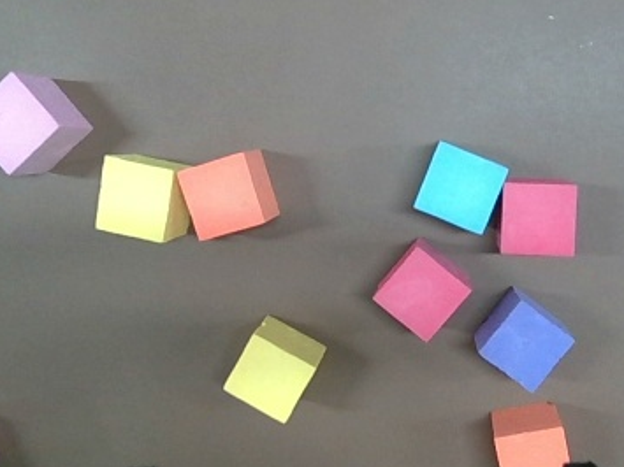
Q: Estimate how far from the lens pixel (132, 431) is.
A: About 0.687 m.
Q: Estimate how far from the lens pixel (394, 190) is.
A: About 0.608 m.
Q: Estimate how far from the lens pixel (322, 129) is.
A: About 0.613 m.
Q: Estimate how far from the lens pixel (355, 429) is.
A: About 0.648 m.
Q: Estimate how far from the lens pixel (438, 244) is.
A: About 0.608 m.
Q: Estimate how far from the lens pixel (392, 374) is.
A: About 0.634 m.
